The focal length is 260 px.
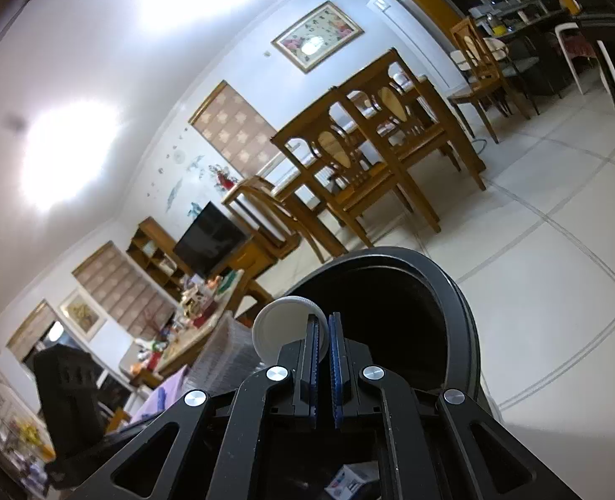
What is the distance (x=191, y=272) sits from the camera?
3901mm

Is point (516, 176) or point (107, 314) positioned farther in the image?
point (107, 314)

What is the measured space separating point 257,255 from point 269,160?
128.5 centimetres

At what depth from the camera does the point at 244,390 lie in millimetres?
68

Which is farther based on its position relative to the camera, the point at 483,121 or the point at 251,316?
the point at 251,316

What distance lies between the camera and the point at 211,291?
212.2cm

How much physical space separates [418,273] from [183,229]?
4.35m

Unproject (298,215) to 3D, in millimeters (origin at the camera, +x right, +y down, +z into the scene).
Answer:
(-65, -251, 1901)

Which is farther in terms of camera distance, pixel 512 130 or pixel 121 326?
pixel 121 326

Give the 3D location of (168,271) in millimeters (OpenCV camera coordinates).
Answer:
(-2365, 347, 3940)

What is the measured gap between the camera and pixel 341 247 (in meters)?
2.02

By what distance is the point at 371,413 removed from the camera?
6.1cm

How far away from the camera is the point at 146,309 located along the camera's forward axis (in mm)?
3637

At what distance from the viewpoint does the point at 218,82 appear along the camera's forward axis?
2.82 meters

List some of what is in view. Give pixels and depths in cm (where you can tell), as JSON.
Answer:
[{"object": "white plastic lid", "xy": [280, 323], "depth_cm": 11.9}, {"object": "television", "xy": [210, 237], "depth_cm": 353.5}, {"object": "cluttered coffee table", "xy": [192, 316]}]

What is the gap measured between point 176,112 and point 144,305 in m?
3.07

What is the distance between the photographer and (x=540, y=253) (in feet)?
2.38

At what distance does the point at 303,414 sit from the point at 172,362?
2510mm
